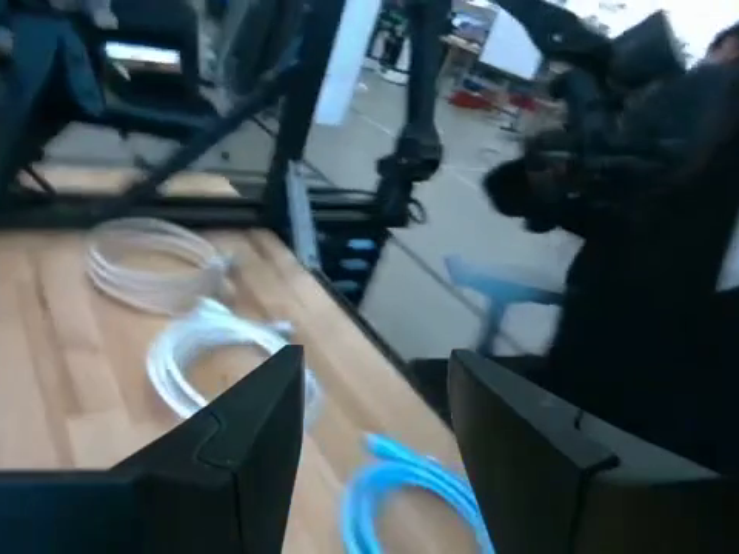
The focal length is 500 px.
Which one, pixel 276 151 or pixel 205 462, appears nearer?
pixel 205 462

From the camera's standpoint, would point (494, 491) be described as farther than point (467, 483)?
No

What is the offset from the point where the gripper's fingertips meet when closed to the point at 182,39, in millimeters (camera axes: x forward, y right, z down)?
(141, -99, -143)

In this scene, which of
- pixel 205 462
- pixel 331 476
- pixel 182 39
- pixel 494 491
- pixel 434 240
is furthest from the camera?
pixel 434 240

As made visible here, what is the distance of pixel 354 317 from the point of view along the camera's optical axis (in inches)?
23.72

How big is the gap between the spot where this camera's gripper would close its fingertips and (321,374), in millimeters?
398

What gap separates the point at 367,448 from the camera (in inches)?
17.08

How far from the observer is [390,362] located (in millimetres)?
550

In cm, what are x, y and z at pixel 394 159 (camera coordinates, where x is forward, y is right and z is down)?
(83.3, 4.0, -19.5)

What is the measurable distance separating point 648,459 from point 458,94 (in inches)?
206.47

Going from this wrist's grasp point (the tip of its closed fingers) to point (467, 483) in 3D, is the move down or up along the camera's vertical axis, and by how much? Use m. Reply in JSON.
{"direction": "down", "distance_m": 0.151}

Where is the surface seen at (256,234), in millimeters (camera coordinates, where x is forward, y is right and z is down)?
(701, -162, -60)

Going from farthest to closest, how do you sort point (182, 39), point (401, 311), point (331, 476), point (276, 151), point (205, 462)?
1. point (401, 311)
2. point (276, 151)
3. point (331, 476)
4. point (182, 39)
5. point (205, 462)

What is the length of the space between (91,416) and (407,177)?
615mm

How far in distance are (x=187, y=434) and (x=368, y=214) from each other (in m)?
0.80

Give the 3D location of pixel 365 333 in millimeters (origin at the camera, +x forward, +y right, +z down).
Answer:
(584, -6, 66)

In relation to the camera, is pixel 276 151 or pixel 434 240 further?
pixel 434 240

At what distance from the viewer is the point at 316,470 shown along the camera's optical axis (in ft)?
1.30

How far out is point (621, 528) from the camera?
0.177ft

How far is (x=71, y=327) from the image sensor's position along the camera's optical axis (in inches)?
17.03

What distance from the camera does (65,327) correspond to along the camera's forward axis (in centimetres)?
43.0

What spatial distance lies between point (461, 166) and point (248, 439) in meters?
4.59

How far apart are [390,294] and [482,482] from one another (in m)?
2.32

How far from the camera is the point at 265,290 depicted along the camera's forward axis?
1.936ft

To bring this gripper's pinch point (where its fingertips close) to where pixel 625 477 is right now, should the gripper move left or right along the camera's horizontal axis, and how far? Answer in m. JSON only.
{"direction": "right", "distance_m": 0.027}

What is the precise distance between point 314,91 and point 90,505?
25.74 inches

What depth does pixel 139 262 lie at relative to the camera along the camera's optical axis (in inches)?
21.51
